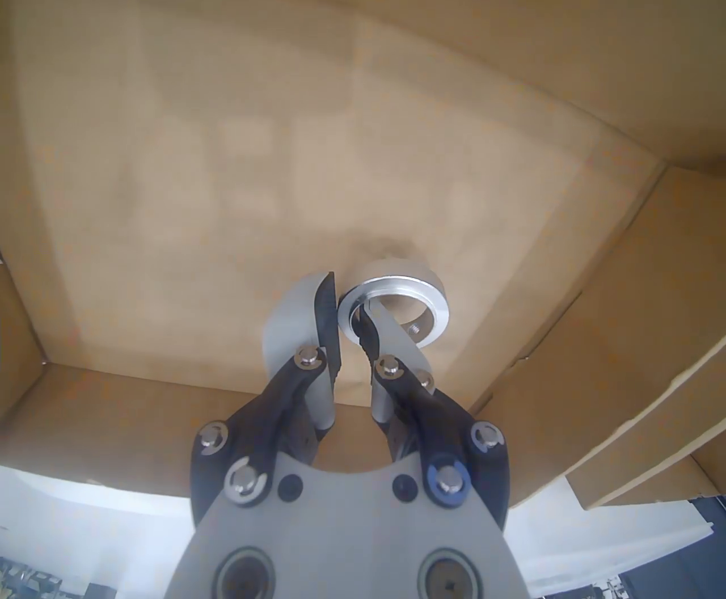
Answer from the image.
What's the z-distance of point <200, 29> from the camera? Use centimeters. The depth is 8.6 cm.
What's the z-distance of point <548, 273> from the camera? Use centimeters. The depth is 15.0 cm.
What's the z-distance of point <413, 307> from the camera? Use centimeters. The depth is 14.3 cm.
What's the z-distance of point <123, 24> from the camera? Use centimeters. The depth is 8.2 cm.
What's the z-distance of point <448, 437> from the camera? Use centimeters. The depth is 6.8 cm.
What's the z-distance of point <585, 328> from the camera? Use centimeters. The depth is 14.6 cm.
